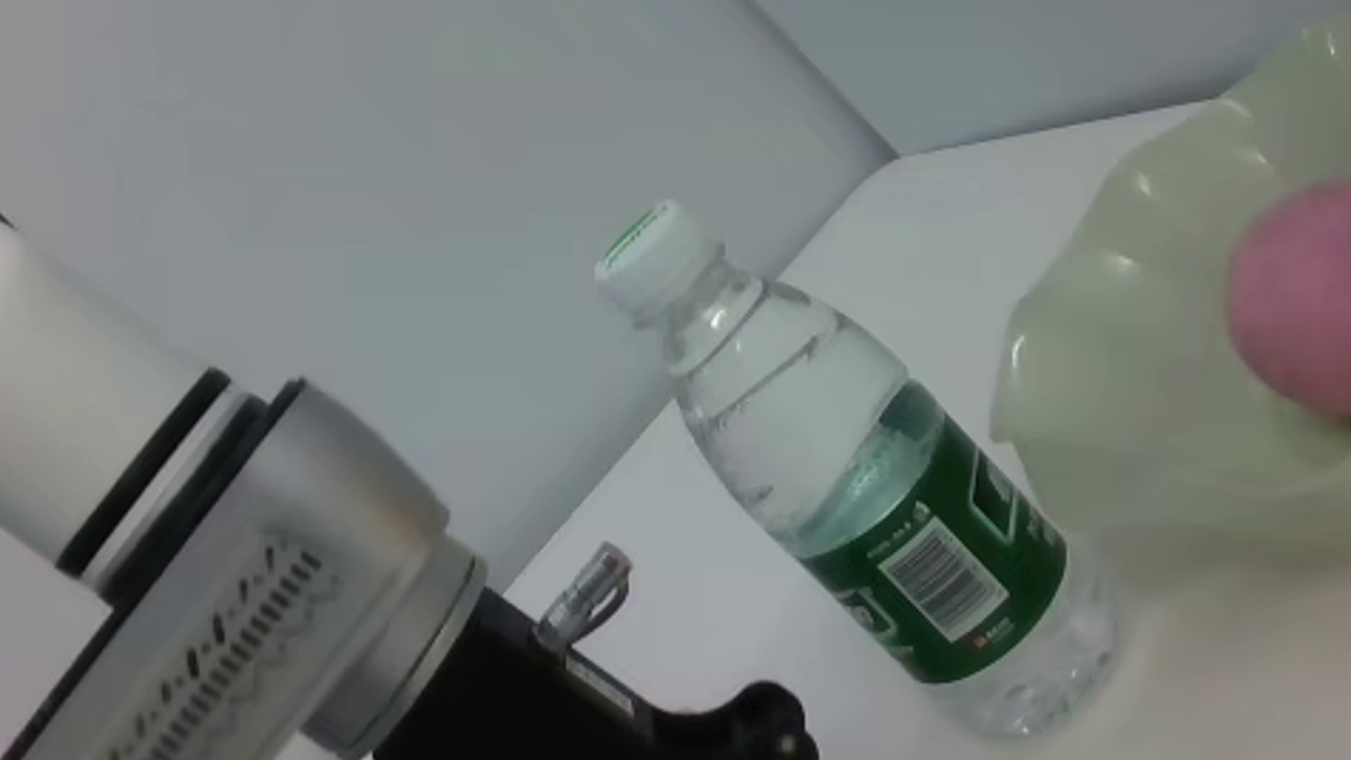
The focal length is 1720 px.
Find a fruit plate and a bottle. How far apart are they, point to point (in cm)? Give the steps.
Fruit plate: pixel (1139, 422), depth ~ 52.0 cm
Bottle: pixel (834, 451), depth ~ 45.6 cm
Difference across the image ~ 9.8 cm
Depth difference = 52.0 - 45.6 = 6.4 cm
Straight-line distance = sqrt(difference across the image**2 + depth difference**2) = sqrt(9.8**2 + 6.4**2) = 11.7 cm
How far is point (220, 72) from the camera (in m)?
0.87
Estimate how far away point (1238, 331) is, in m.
0.47
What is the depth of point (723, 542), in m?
0.74
